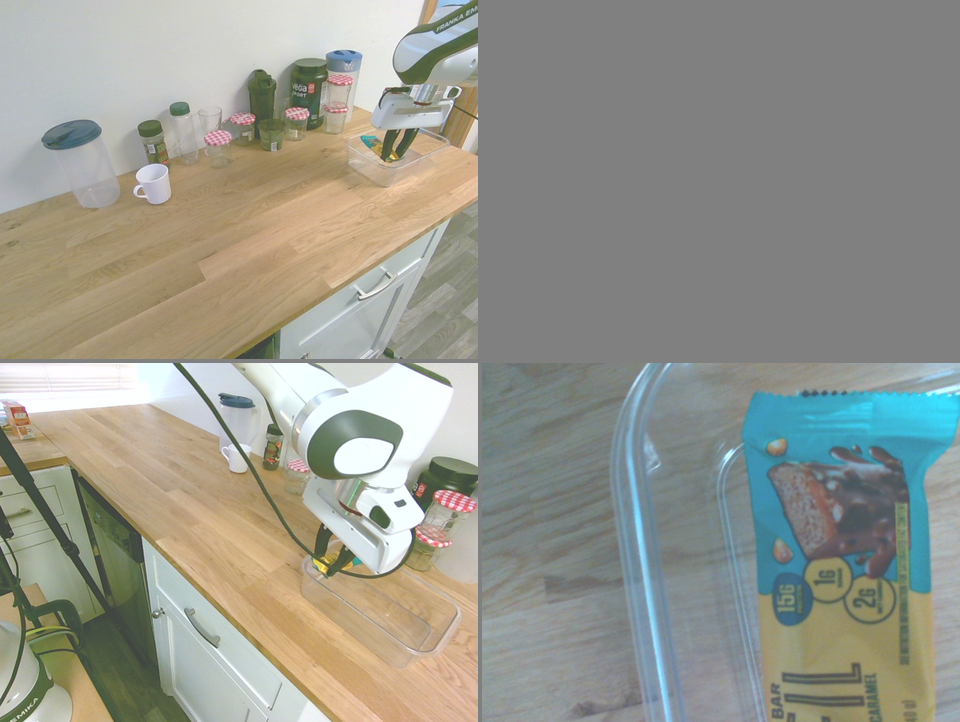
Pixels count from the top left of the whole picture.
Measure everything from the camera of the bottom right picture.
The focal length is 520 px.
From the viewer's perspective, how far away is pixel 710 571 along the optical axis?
247mm

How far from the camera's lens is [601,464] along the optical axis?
25.7 centimetres

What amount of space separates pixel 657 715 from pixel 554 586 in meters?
0.079

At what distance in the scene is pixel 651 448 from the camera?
0.835 feet

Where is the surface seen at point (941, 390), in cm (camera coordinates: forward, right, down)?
(24.0, 10.0, -6.9)

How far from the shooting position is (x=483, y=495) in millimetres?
263

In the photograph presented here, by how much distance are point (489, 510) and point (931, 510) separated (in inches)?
8.31

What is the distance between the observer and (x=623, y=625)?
25.0 centimetres

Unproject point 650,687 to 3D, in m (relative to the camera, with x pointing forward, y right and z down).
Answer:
(0.246, -0.033, 0.069)

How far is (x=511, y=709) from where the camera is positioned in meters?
0.252

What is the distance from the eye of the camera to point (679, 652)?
0.804 ft

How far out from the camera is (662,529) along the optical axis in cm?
25.1

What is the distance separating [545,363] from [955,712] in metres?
0.253

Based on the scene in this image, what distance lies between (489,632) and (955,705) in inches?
8.64
